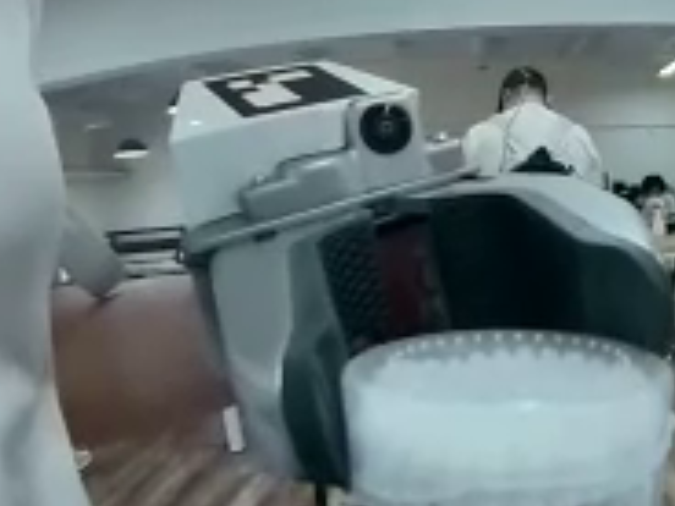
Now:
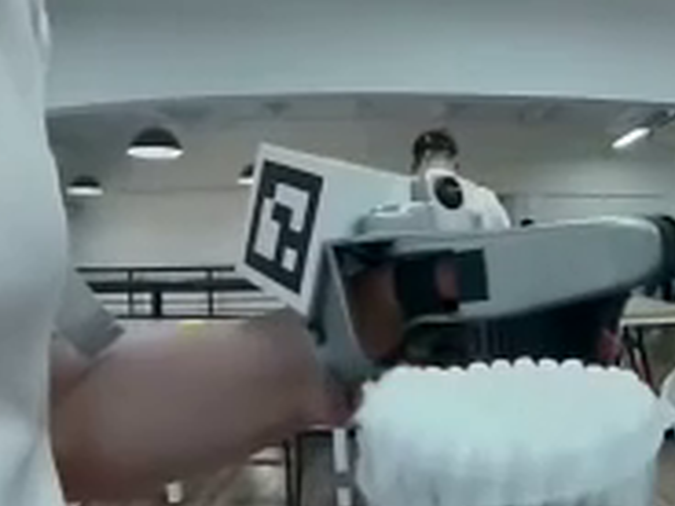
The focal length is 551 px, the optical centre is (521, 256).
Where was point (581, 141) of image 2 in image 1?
[626, 70]
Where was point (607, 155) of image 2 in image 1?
[653, 84]
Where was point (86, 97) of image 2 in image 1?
[122, 58]
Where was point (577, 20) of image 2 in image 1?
out of view
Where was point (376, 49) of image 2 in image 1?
out of view
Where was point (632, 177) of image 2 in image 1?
out of view
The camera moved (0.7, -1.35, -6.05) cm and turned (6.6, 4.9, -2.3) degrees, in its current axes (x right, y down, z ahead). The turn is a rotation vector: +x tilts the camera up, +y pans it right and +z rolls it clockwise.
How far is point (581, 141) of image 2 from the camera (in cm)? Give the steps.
Match in image 1: (626, 70)
Lens distortion: small
Without the rotation = (626, 70) rotated by (-6.6, -4.9, 2.3) degrees = (581, 143)
Shift in y = 143 - 141 = 2 px, too small to triangulate
Depth ≈ 632.7 cm
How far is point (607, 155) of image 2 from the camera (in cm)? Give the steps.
Match in image 1: (653, 84)
Lens distortion: small
Without the rotation = (653, 84) rotated by (-6.6, -4.9, 2.3) degrees = (606, 158)
Shift in y = 158 - 155 = 3 px, too small to triangulate
Depth ≈ 632.1 cm
